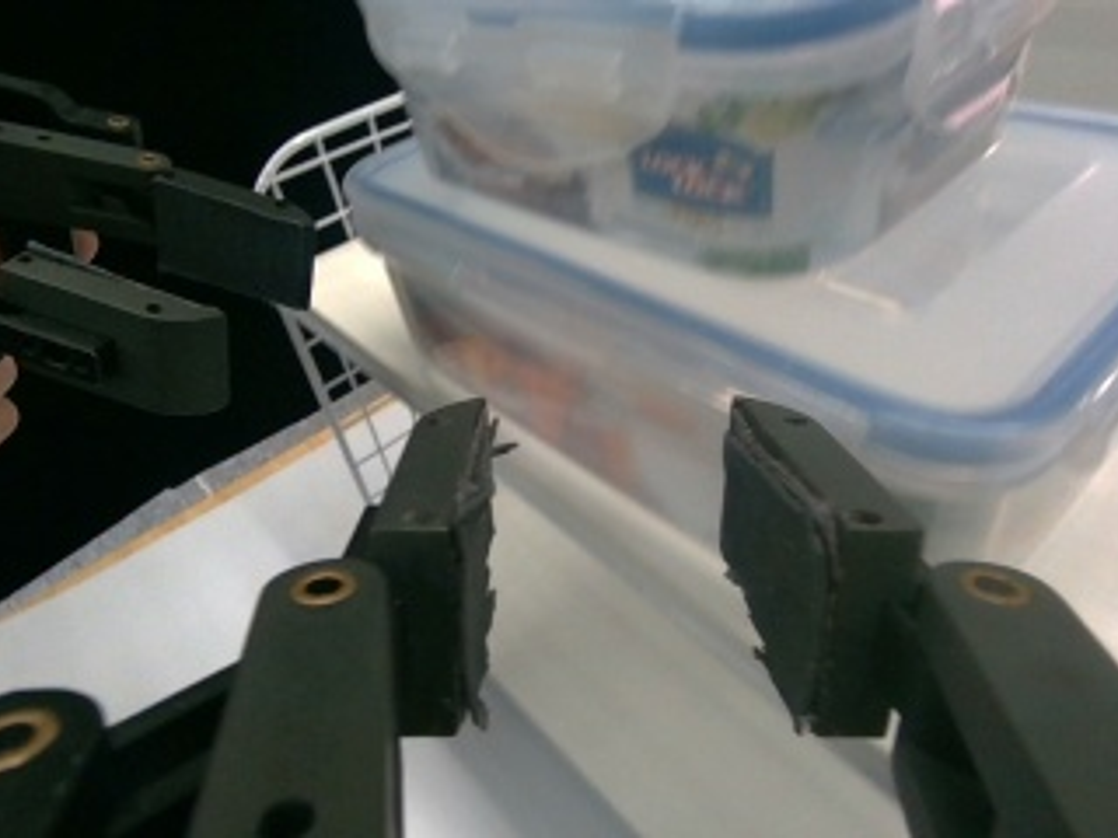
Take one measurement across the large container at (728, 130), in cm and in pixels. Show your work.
True span ≈ 13.7 cm
Edge pixels: (420, 137), (993, 137)
Span in pixels = 993 - 420 = 573 px
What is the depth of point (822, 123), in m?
0.131
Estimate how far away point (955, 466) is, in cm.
11.0
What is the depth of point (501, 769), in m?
0.355
